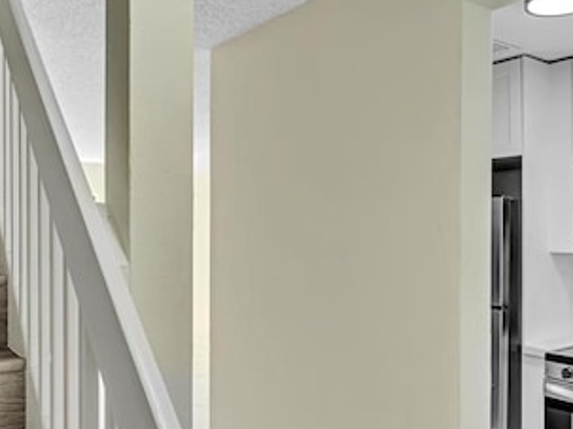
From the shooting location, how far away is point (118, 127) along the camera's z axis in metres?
1.23

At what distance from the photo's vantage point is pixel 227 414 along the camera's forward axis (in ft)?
11.0

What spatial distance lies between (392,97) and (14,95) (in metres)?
1.34

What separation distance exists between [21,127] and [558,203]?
2791 mm

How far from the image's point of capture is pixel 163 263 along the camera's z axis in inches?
48.0

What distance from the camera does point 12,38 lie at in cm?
146

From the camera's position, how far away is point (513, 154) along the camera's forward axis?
3377 mm

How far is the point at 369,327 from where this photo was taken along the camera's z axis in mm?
2472

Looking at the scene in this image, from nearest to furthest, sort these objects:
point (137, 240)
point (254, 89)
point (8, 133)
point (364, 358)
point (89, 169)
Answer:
1. point (137, 240)
2. point (8, 133)
3. point (364, 358)
4. point (254, 89)
5. point (89, 169)

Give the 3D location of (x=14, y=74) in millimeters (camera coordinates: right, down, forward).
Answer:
(-596, -305, 1432)

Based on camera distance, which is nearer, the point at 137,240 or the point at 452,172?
the point at 137,240

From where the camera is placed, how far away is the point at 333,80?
2.68m

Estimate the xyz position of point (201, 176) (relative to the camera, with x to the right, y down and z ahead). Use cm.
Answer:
(-111, -49, 845)

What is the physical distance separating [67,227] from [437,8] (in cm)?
158

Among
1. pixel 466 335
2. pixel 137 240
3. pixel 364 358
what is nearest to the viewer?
pixel 137 240

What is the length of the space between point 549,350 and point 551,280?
1.30 feet

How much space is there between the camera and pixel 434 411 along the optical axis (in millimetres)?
2198

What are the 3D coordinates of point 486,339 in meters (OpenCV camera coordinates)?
(0.68, 0.42, 2.16)

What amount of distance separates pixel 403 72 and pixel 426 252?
25.6 inches

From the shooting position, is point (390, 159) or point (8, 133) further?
point (390, 159)

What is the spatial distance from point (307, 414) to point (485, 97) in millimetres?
1533

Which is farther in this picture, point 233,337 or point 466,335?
point 233,337

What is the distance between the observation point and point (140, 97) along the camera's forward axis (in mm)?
1205
